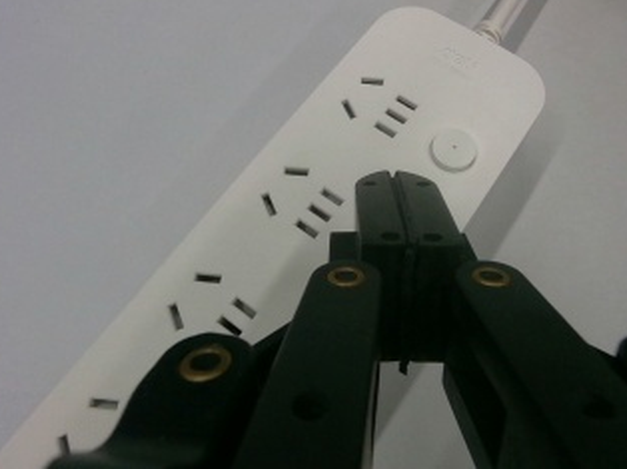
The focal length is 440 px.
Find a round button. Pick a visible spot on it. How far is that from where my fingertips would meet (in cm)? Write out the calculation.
Where the fingertips would meet: pixel (380, 210), depth ≈ 10.8 cm
Round button: pixel (454, 148), depth ≈ 14.0 cm
Ahead = object depth - fingertip depth = 14.0 - 10.8 = 3.2 cm
Right of the fingertips ≈ 2.5 cm
Down from the fingertips ≈ -2.2 cm
Total distance = √(ahead² + right² + down²) = √(3.2² + 2.5² + (-2.2)²) = 4.6 cm
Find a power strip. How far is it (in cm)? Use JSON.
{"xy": [424, 104], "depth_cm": 14.7}
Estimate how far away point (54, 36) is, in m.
0.194
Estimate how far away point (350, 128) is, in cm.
14.4
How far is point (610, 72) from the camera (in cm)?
18.9
